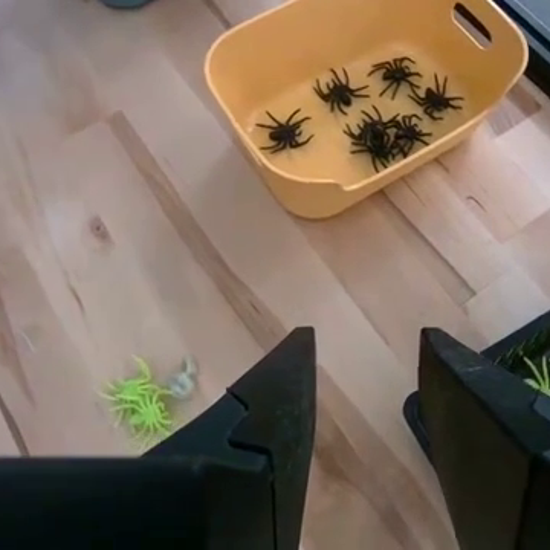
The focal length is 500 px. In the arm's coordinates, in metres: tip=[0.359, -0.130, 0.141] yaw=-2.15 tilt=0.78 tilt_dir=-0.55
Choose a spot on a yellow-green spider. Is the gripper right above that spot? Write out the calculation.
Yellow-green spider: at (136, 399)
Spot straight below the gripper: (359, 429)
Gap right in the image: about -0.109 m
Gap up in the image: about 0.013 m
Image right, in the arm's axes = (cos(yaw), sin(yaw)) = (cos(-2.15), sin(-2.15)) = (-0.547, -0.837)
Image up, in the arm's axes = (-sin(yaw), cos(yaw)) = (0.837, -0.547)
Move = gap right * image right + gap up * image up = -0.109 * (-0.547, -0.837) + 0.013 * (0.837, -0.547) = (0.071, 0.084) m
Goal = tip + move = (0.359, -0.130) + (0.071, 0.084) = (0.430, -0.046) m
Distance to move = sqrt(0.071^2 + 0.084^2) = 0.110 m
Lined up (within 0.02 m)? 0.110 >= 0.02, so no
